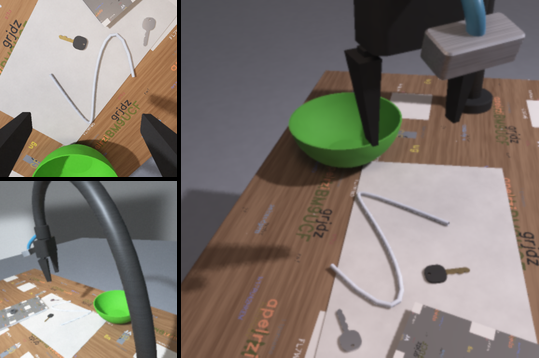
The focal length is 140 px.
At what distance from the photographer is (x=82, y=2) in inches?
9.61

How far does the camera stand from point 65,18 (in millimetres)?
255

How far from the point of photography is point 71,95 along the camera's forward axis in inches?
12.60

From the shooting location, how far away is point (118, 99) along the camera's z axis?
0.328 m

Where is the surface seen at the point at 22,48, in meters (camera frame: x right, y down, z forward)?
(-0.135, -0.083, 0.277)

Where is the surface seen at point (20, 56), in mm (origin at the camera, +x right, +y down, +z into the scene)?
(-141, -68, 283)

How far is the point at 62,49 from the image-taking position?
0.278 meters

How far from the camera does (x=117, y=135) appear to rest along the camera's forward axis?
36.8cm

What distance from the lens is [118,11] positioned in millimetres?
241

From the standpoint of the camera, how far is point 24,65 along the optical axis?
0.291 m

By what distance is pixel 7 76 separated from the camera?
0.300 m
